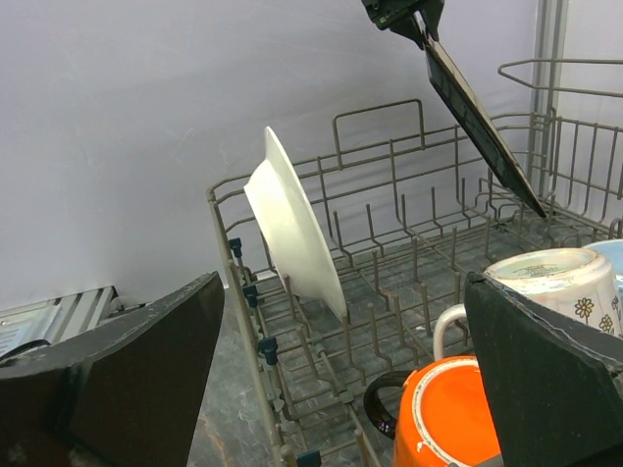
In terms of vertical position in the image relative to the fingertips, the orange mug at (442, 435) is further down.
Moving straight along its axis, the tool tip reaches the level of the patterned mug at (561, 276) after 6 centimetres.
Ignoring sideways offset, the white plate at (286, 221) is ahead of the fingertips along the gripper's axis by 15 centimetres.
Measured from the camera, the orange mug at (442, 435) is 21 centimetres away.
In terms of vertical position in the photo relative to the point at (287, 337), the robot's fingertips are further up.
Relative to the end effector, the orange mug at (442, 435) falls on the right.
